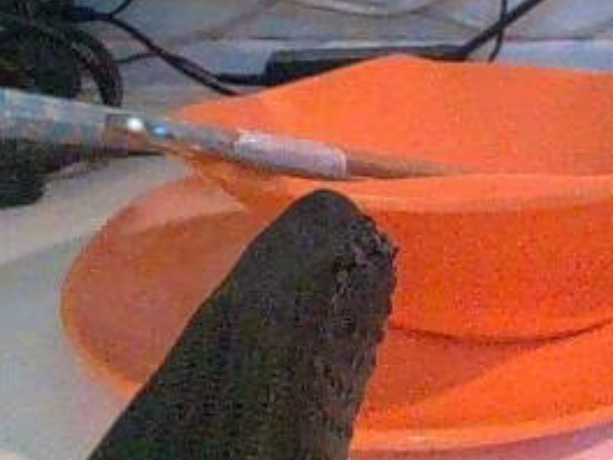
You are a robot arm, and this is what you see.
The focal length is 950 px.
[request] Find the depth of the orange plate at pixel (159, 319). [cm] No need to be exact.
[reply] It's about 27 centimetres away.
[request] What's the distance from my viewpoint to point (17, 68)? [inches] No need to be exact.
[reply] Point (17, 68) sits about 19 inches away.
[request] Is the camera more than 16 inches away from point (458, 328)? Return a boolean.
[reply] False
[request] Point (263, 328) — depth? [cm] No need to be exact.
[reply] It's roughly 8 centimetres from the lens.
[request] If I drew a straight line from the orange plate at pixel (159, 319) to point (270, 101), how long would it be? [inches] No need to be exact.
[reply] Roughly 4 inches in a straight line.
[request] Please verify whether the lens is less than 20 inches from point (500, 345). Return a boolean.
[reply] True
